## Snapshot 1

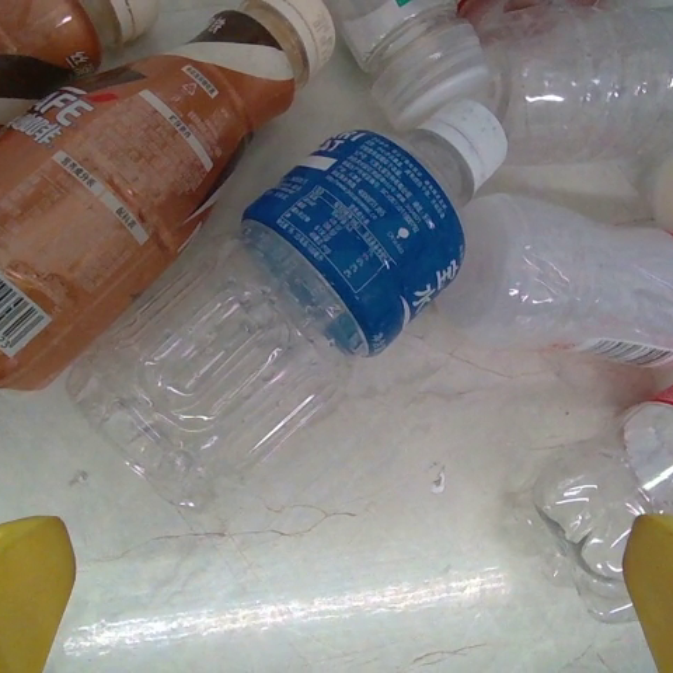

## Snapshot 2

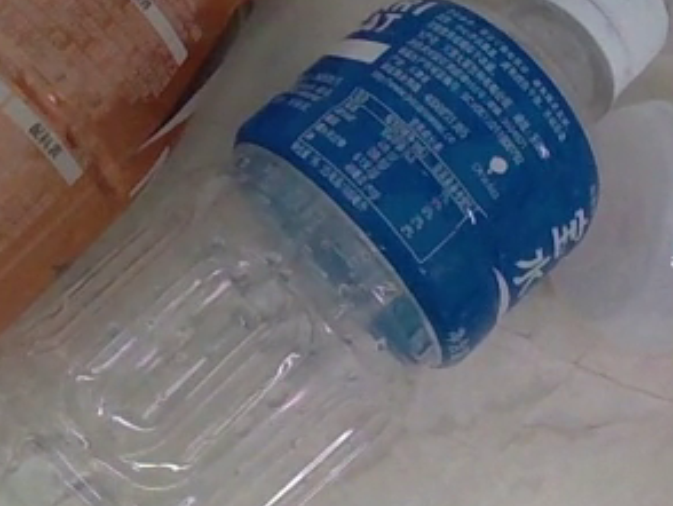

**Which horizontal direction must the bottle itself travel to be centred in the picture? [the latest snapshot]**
Right.

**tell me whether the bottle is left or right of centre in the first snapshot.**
Left.

